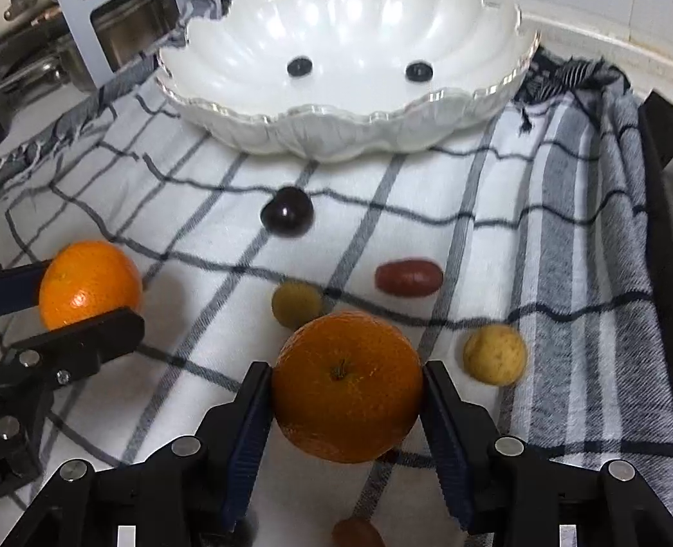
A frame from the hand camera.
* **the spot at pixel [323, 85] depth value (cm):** 30.0
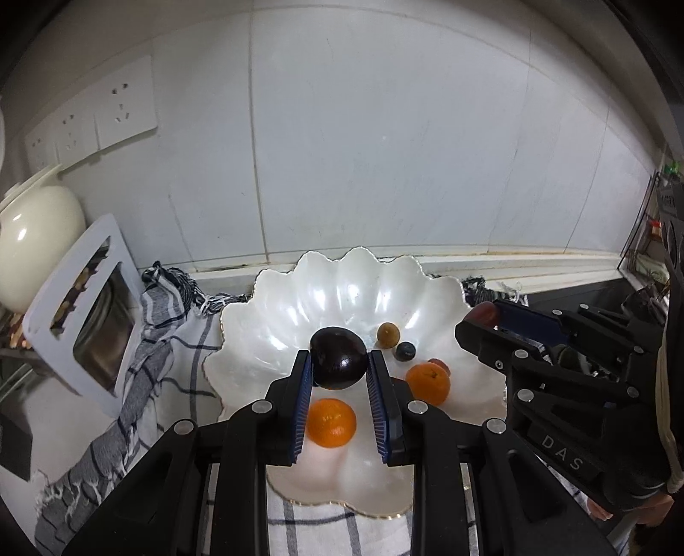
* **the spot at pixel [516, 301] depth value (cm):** 35.0
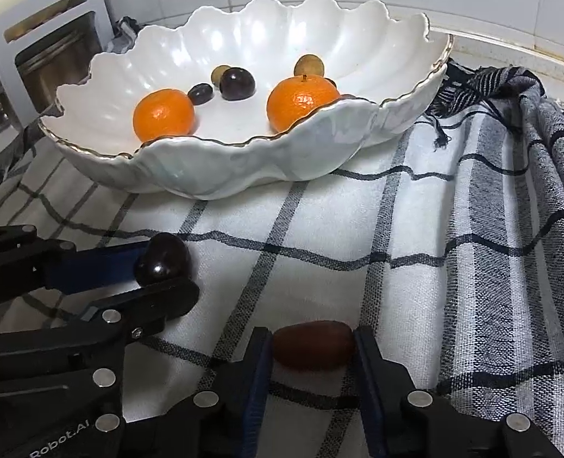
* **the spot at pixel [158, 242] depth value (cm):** 14.6
